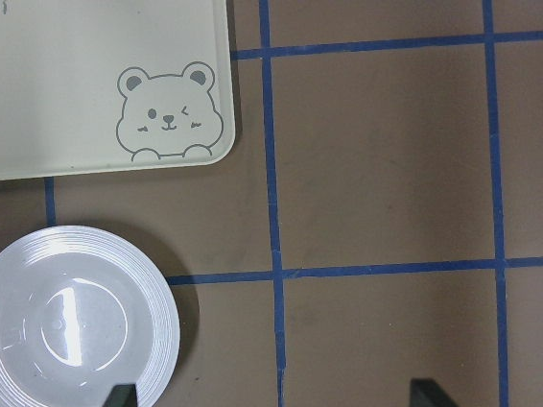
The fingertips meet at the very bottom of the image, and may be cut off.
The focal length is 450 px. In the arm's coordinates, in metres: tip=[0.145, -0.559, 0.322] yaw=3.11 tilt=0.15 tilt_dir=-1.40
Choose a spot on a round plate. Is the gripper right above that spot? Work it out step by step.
Round plate: pixel (73, 317)
Where the gripper would land: (259, 295)
Gap right in the image: about -0.202 m
Gap up in the image: about -0.020 m
Image right, in the arm's axes = (cos(yaw), sin(yaw)) = (cos(3.11), sin(3.11)) = (-1.000, 0.032)
Image up, in the arm's axes = (-sin(yaw), cos(yaw)) = (-0.032, -1.000)
Move = gap right * image right + gap up * image up = -0.202 * (-1.000, 0.032) + (-0.020) * (-0.032, -1.000) = (0.203, 0.014) m
Goal = tip + move = (0.145, -0.559) + (0.203, 0.014) = (0.348, -0.545) m
Length of the move = sqrt(0.203^2 + 0.014^2) = 0.203 m
Lined up (within 0.02 m)? 0.203 >= 0.02, so no
